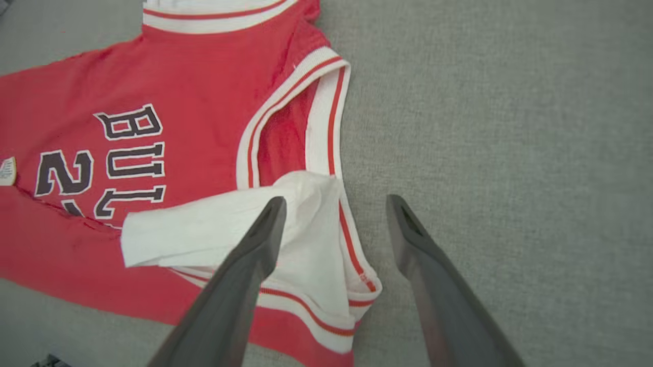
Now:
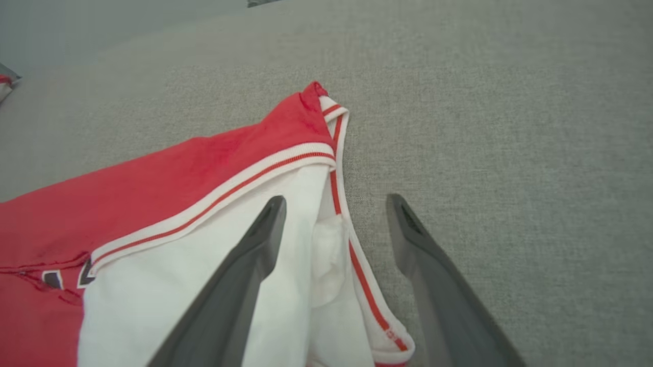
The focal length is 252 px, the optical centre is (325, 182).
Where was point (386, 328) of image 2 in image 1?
[361, 272]
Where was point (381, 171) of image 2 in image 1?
[377, 134]
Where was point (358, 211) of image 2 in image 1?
[350, 170]
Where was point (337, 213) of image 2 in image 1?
[331, 174]
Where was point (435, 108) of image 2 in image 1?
[442, 74]
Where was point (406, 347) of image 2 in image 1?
[375, 289]
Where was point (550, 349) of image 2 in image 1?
[492, 305]
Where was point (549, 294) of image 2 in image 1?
[503, 263]
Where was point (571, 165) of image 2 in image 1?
[558, 150]
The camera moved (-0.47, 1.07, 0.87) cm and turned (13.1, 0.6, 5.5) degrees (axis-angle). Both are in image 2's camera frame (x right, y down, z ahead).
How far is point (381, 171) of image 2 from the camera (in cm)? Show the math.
In image 1: (377, 134)
Lens distortion: small
Corrected for the turn = (377, 134) rotated by (-13.1, -0.6, -5.5) degrees = (371, 188)
Parallax in y = 188 − 171 = 17 px
Pixels from centre = 188 − 182 = 6 px
Depth = (focal length × move down − pixels from centre × move ahead) ÷ parallax = (252 × 1.07 − 6 × 0.87) ÷ 17 = (269.64 − 5.22) ÷ 17 = 264.42 ÷ 17 = 15.6 cm
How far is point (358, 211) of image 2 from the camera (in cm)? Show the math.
In image 1: (350, 170)
Lens distortion: small
Corrected for the turn = (350, 170) rotated by (-13.1, -0.6, -5.5) degrees = (349, 226)
Parallax in y = 226 − 211 = 15 px
Pixels from centre = 226 − 182 = 44 px
Depth = (focal length × move down − pixels from centre × move ahead) ÷ parallax = (252 × 1.07 − 44 × 0.87) ÷ 15 = (269.64 − 38.28) ÷ 15 = 231.36 ÷ 15 = 15.4 cm
